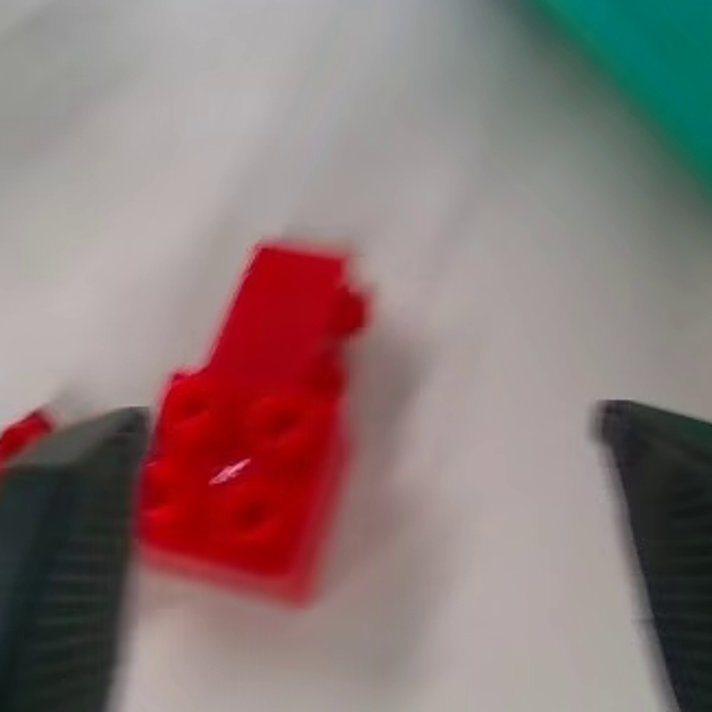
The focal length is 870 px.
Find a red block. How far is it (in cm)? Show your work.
Pixel: (240, 484)
Edge pixels: (166, 392), (346, 436)
Size in pixels = sqrt((346 - 166)^2 + (436 - 392)^2) = 185 px
True size: about 3.2 cm
Distance from the camera = focal length * true size / size in pixels = 870 * 3.2 / 185 = 15.0 cm
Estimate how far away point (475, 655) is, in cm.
14.6
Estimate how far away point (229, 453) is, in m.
0.143
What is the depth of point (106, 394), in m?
0.184
